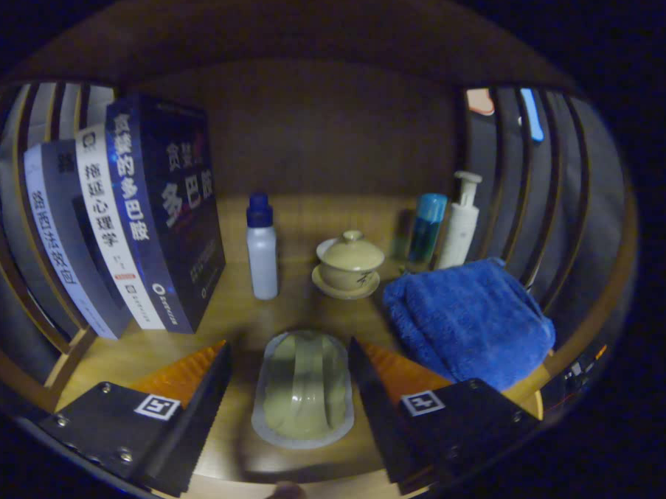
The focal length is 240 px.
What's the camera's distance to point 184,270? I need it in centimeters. 19.0
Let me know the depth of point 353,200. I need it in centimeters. 34.2
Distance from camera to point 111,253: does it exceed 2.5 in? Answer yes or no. yes
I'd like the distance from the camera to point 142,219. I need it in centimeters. 13.5
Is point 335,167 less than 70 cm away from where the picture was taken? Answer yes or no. yes
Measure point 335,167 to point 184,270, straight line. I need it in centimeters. 23.9
